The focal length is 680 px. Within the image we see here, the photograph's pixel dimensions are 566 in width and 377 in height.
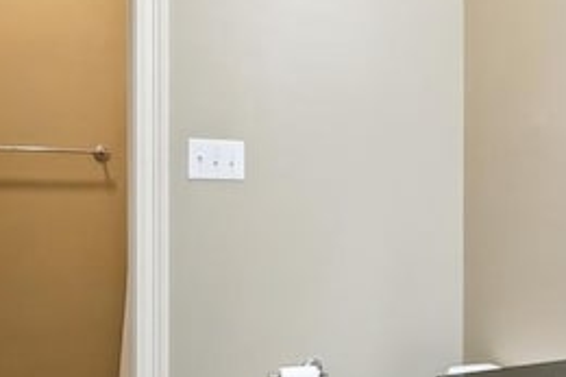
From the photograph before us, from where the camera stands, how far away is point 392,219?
2048 millimetres

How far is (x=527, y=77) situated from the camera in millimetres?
1793

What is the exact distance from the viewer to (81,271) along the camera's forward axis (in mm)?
2989

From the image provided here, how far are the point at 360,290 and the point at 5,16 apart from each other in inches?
73.9

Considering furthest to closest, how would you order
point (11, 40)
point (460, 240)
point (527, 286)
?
point (11, 40)
point (460, 240)
point (527, 286)

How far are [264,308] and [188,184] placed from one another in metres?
0.40

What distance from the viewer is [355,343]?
6.58ft

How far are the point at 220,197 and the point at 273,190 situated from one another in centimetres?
15

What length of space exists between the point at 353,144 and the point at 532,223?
0.57 meters

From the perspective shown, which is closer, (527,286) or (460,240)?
(527,286)

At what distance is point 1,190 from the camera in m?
2.90

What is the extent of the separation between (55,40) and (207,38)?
1.34 m

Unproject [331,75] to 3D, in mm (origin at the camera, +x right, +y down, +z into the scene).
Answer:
(153, -331, 1993)

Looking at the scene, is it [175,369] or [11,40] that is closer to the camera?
[175,369]

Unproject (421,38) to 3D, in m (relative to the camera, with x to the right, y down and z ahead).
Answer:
(0.44, -0.47, 2.09)

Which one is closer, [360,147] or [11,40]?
[360,147]

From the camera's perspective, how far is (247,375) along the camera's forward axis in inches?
74.6

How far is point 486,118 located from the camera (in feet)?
6.52

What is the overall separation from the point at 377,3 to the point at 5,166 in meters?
1.70

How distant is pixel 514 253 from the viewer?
1841 millimetres

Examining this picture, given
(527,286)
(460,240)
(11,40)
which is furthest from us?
(11,40)

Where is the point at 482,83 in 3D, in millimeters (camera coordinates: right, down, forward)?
(616, -321, 2014)

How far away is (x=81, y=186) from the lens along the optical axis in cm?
300
